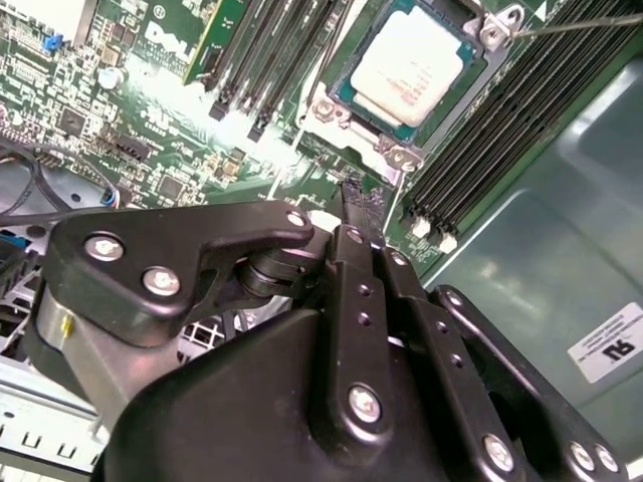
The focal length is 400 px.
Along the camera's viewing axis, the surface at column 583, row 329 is 15.4 centimetres out.
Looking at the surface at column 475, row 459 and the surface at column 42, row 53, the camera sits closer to the surface at column 475, row 459.
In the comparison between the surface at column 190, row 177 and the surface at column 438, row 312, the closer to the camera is the surface at column 438, row 312.
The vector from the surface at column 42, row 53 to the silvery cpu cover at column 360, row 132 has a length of 15.9 centimetres.
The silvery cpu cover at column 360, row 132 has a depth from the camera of 20.4 centimetres.
